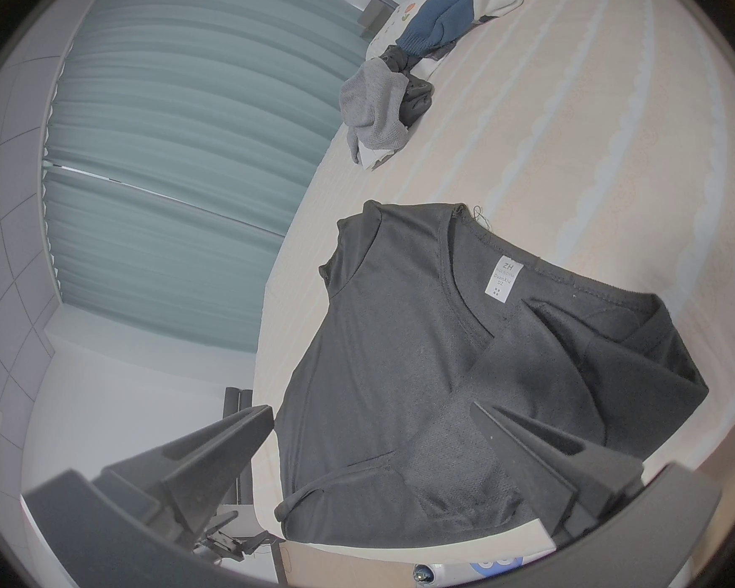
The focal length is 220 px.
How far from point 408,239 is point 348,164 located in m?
0.499

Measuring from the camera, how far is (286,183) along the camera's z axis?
1445 mm

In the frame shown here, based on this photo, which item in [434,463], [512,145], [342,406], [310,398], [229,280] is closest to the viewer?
[434,463]

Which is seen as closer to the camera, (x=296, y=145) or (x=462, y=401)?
(x=462, y=401)

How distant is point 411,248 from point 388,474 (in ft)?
0.774

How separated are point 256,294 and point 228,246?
57.9 centimetres

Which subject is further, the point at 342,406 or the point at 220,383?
the point at 220,383

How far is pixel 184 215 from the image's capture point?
1358 mm

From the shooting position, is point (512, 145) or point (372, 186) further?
point (372, 186)

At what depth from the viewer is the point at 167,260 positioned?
4.983 feet

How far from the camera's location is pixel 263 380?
778mm

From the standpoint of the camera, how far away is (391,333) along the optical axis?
231 mm

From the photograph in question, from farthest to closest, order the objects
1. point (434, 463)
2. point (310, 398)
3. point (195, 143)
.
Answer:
point (195, 143) > point (310, 398) > point (434, 463)

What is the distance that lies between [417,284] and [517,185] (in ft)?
0.427

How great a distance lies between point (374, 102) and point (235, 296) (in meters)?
2.185

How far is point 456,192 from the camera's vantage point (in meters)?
0.209

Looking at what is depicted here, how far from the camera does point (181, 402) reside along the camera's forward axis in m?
1.631

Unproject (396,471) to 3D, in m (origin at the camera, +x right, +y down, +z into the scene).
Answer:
(0.027, 0.162, 0.163)

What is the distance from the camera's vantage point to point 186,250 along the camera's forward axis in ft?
5.034

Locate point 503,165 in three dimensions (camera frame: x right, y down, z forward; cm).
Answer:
(12.6, -11.9, 16.5)

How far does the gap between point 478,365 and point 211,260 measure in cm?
213.9

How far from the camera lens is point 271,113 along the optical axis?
112.0 centimetres

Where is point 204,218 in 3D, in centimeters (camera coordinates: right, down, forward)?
(-129.2, -60.4, 142.9)
